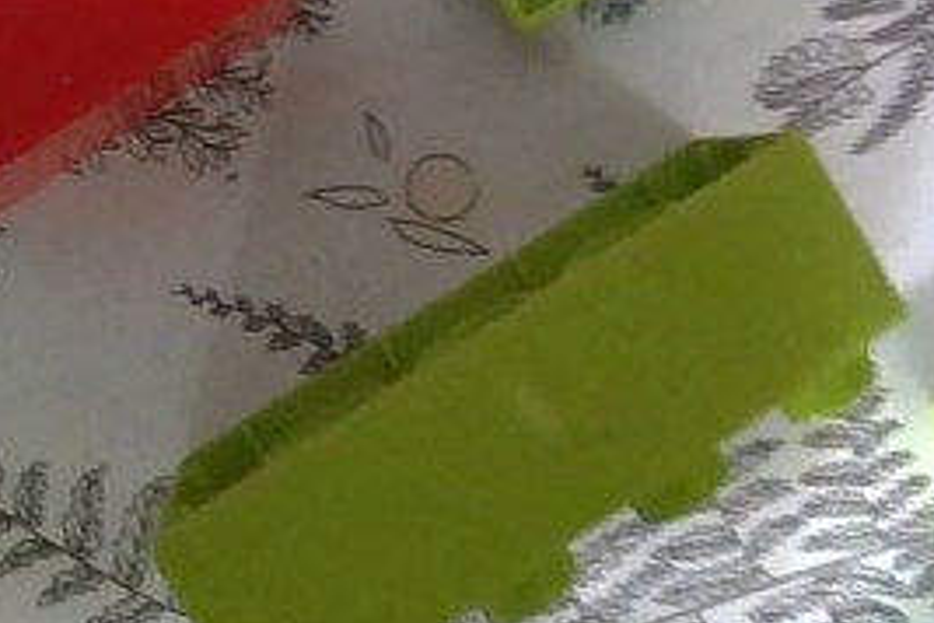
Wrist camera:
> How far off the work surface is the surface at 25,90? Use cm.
3.1 centimetres
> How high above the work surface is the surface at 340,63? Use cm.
0.0 centimetres
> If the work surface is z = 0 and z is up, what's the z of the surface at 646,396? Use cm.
3.1 centimetres
